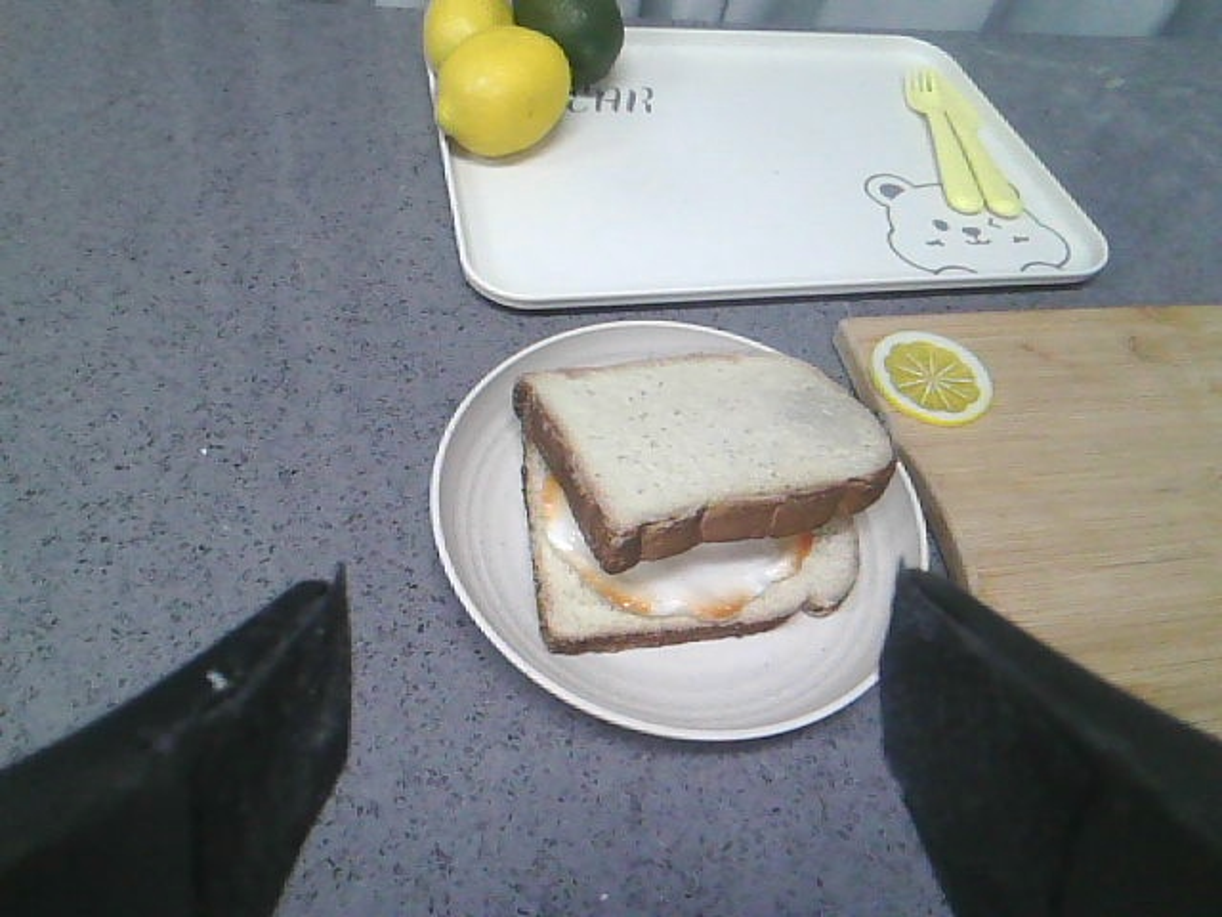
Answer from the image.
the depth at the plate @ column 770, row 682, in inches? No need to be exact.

Approximately 14 inches

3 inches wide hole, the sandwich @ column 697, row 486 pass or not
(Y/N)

N

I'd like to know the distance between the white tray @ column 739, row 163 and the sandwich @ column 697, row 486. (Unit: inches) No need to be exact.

Approximately 12 inches

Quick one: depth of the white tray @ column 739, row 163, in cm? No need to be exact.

Approximately 58 centimetres

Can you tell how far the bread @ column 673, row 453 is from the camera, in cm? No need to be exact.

Approximately 35 centimetres

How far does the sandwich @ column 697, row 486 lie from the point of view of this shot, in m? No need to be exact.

Approximately 0.34 metres

